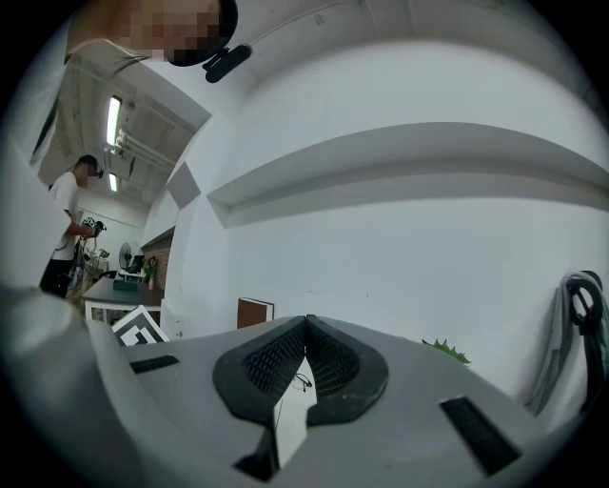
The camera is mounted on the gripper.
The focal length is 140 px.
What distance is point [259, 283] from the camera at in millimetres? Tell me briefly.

Point [259, 283] appears at a camera distance of 561 mm.

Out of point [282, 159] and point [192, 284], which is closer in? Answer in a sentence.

In the comparison between point [282, 159] and point [192, 284], the closer to the camera is point [282, 159].

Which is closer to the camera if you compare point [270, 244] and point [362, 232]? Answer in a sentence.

When point [270, 244] and point [362, 232] are compared by distance to the camera, the closer is point [362, 232].

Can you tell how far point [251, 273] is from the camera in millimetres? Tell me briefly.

Point [251, 273] sits 594 mm from the camera.

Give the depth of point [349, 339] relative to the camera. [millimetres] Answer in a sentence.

Relative to the camera, point [349, 339] sits at a depth of 67 mm.

